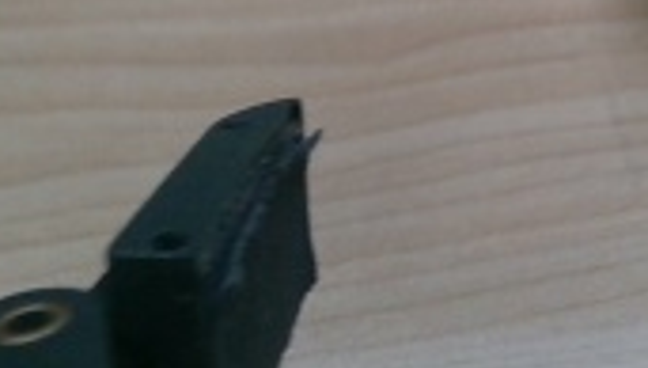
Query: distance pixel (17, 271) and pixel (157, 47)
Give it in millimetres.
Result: 57 mm
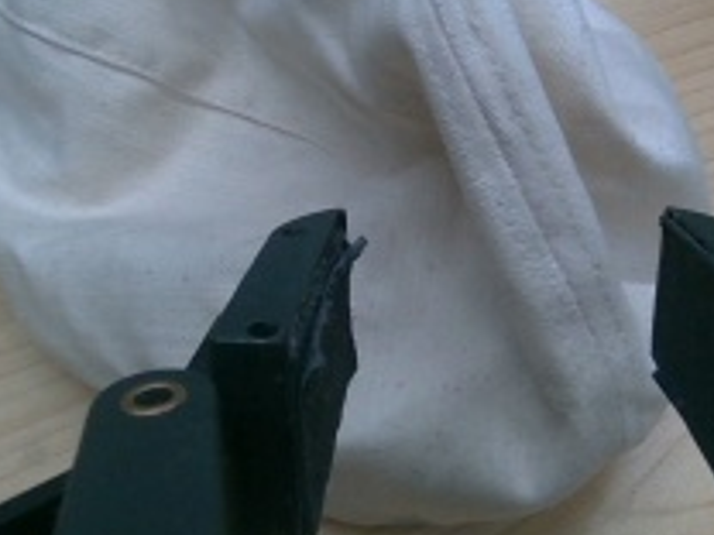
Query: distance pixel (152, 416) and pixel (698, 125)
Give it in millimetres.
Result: 216 mm
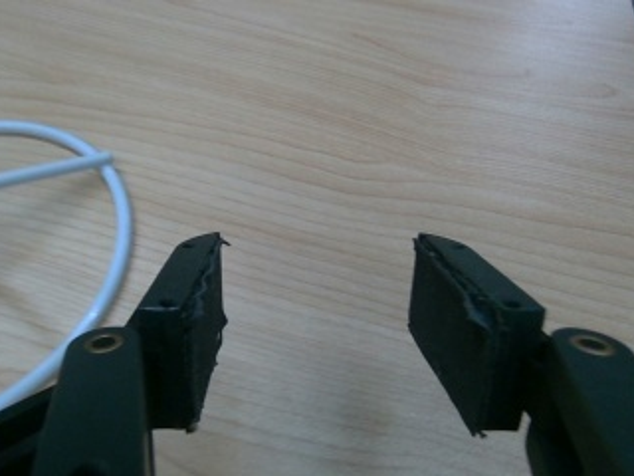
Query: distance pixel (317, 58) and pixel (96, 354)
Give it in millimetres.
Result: 205 mm
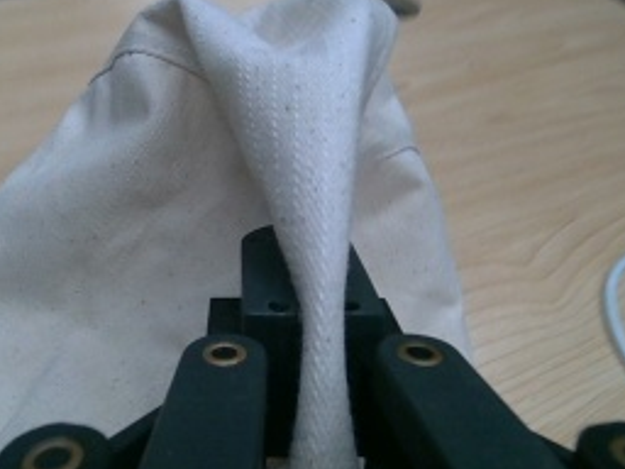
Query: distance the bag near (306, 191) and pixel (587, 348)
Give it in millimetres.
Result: 249 mm
